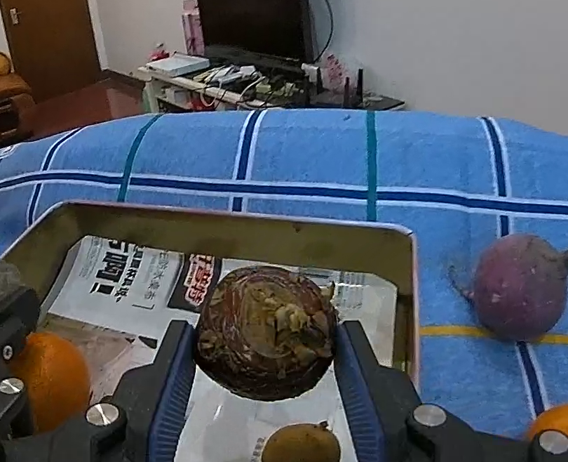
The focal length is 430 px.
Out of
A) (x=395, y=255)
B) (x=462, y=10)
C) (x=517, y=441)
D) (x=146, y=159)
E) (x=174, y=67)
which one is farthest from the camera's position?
(x=174, y=67)

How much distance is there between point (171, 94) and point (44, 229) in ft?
6.835

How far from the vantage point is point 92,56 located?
3.739m

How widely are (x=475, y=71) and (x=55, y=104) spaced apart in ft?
11.624

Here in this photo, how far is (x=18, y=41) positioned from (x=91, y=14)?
0.784 meters

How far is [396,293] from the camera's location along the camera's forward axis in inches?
8.43

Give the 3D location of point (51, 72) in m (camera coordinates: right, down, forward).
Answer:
(-2.240, -1.533, 3.536)

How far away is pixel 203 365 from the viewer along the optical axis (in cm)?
11.2

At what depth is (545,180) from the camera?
8.80 inches

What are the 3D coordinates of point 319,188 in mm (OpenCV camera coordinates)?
(21, -24, 248)

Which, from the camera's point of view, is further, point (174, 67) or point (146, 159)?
point (174, 67)

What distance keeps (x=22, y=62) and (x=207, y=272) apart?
13.907ft

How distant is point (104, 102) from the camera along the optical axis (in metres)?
3.269

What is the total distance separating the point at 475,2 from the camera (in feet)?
3.537

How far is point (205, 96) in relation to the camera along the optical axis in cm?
176.3

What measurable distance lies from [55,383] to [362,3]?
5.196 feet

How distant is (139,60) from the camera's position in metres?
3.164

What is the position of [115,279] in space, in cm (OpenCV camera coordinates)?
(-9.7, 2.8, 23.4)

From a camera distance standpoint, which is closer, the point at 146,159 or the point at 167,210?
the point at 167,210

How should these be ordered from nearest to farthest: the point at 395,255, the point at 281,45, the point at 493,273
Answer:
the point at 493,273 → the point at 395,255 → the point at 281,45

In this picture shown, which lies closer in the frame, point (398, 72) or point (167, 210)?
point (167, 210)

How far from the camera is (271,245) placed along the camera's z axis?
0.726 feet

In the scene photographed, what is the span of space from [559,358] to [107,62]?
4431mm
